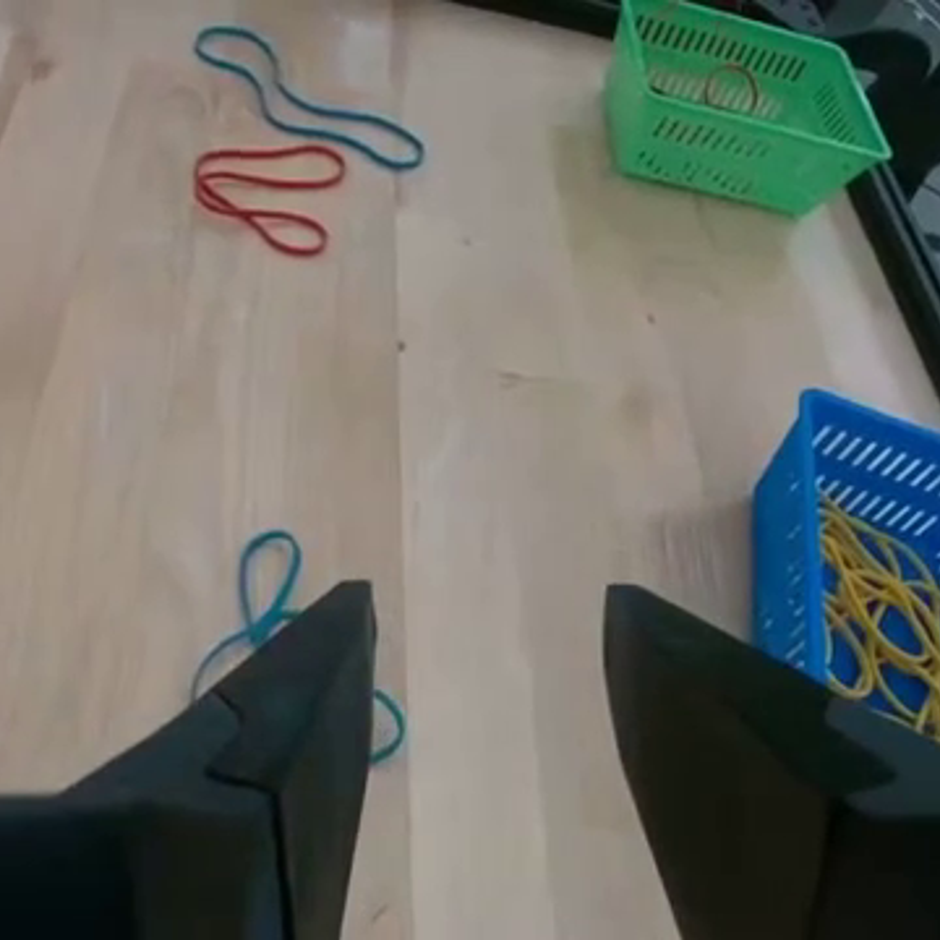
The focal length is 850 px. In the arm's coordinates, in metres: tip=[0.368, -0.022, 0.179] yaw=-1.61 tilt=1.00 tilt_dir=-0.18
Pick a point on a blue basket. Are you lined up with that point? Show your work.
Blue basket: at (938, 492)
Spot straight below the gripper: (314, 881)
Offset right in the image ~ 0.257 m
Offset up in the image ~ 0.160 m
Image right, in the arm's axes = (cos(yaw), sin(yaw)) = (cos(-1.61), sin(-1.61)) = (-0.039, -0.999)
Image up, in the arm's axes = (-sin(yaw), cos(yaw)) = (0.999, -0.039)
Move = offset right * image right + offset up * image up = 0.257 * (-0.039, -0.999) + 0.160 * (0.999, -0.039) = (0.150, -0.263) m
Goal = tip + move = (0.368, -0.022) + (0.150, -0.263) = (0.518, -0.285) m
Length of the move = sqrt(0.150**2 + (-0.263)**2) = 0.303 m
Lined up (within 0.02 m)? 0.303 >= 0.02, so no
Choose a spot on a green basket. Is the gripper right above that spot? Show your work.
Green basket: at (740, 121)
Spot straight below the gripper: (314, 881)
Offset right in the image ~ 0.194 m
Offset up in the image ~ 0.369 m
Image right, in the arm's axes = (cos(yaw), sin(yaw)) = (cos(-1.61), sin(-1.61)) = (-0.039, -0.999)
Image up, in the arm's axes = (-sin(yaw), cos(yaw)) = (0.999, -0.039)
Move = offset right * image right + offset up * image up = 0.194 * (-0.039, -0.999) + 0.369 * (0.999, -0.039) = (0.361, -0.208) m
Goal = tip + move = (0.368, -0.022) + (0.361, -0.208) = (0.729, -0.230) m
Length of the move = sqrt(0.361**2 + (-0.208)**2) = 0.417 m
Lined up (within 0.02 m)? 0.417 >= 0.02, so no
